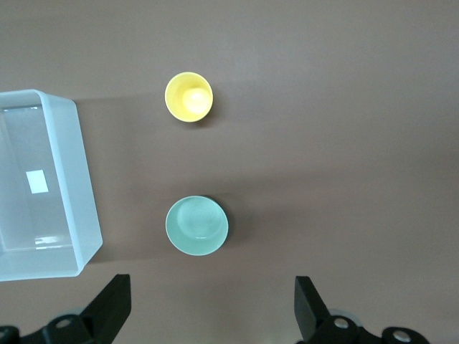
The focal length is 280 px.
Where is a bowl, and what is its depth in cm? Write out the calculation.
Position in the image: (196, 224)
Edge pixels: (166, 225), (228, 225)
Apparent size = 228 − 166 = 62 px
True size ≈ 12.5 cm
Distance from the camera = focal length × true size / apparent size = 280 × 12.5 / 62 = 56.5 cm
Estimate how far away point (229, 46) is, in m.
0.501
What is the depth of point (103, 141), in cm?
54.7
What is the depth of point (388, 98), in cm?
51.1
